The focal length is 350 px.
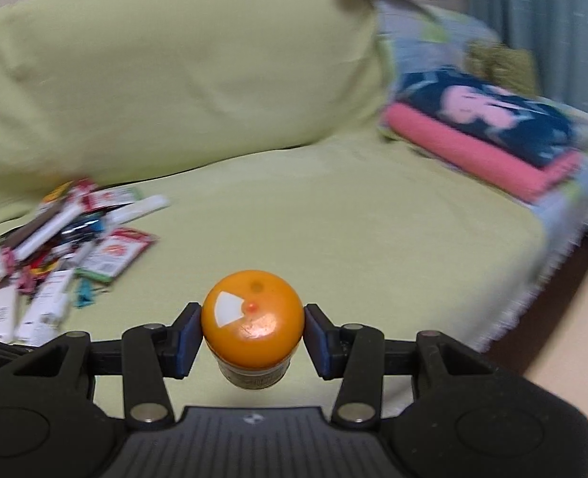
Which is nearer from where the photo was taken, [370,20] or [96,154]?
[96,154]

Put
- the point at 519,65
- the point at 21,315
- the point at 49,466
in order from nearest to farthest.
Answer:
1. the point at 49,466
2. the point at 21,315
3. the point at 519,65

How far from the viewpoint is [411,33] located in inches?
33.88

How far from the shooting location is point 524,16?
43.07 inches

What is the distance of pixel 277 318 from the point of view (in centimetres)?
12.5

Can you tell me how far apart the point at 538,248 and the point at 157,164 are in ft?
2.722

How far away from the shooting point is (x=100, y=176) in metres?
0.651

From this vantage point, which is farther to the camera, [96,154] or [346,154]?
[346,154]

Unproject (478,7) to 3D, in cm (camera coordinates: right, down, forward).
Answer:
(93.9, -110.4, 128.7)

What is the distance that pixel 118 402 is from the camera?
284mm

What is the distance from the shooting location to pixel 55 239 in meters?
0.482

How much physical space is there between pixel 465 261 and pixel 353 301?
20.6 cm

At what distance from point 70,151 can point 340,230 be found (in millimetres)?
542

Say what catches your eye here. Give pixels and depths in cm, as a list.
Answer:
- sofa [307,224]: 54.2 cm
- orange cap [251,321]: 12.2 cm

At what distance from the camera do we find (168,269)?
442 mm

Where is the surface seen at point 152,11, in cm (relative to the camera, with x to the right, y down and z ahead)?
(-27.1, -45.6, 55.7)

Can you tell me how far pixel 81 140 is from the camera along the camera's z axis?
1.949ft

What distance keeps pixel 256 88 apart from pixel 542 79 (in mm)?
1286
